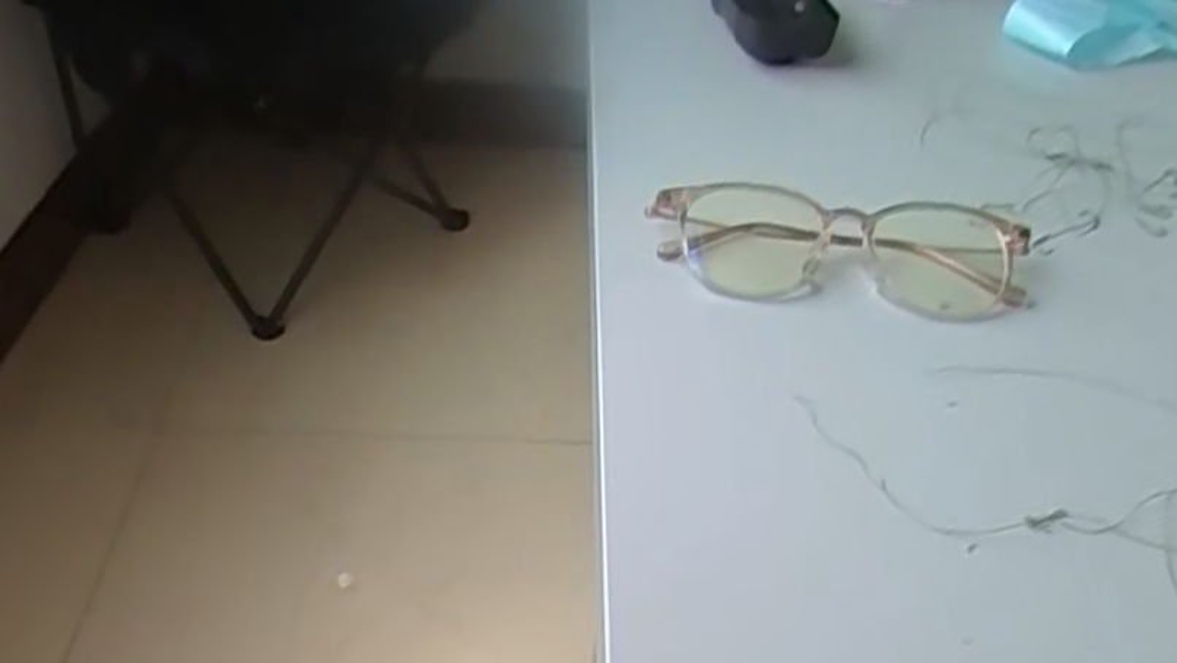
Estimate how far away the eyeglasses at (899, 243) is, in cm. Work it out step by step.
Opposite edges: (644, 212), (1029, 251)
True size ≈ 13.5 cm
Apparent size = √((1029 − 644)² + (251 − 212)²) = 387 px
Focal length ≈ 1030 px
Depth = focal length × true size ÷ apparent size = 1030 × 13.5 ÷ 387 = 35.9 cm
